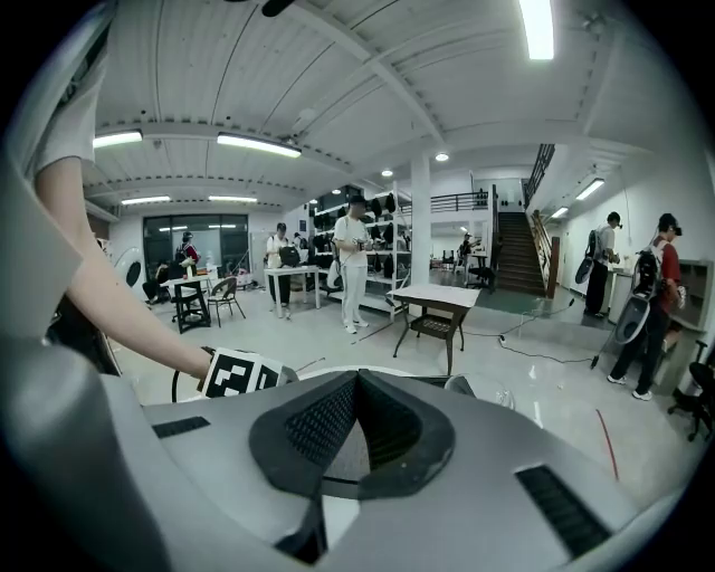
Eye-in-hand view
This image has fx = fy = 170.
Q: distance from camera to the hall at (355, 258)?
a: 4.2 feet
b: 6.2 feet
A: b
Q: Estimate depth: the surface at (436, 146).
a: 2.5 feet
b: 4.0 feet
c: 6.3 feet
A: c
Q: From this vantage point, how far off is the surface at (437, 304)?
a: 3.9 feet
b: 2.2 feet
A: a
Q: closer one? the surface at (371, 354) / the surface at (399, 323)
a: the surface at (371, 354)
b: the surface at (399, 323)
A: a
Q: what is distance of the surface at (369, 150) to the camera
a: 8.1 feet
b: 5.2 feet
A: a
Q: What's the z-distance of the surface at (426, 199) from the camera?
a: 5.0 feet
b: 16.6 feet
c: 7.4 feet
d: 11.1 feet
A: c
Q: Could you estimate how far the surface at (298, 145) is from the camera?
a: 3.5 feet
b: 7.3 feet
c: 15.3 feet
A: b
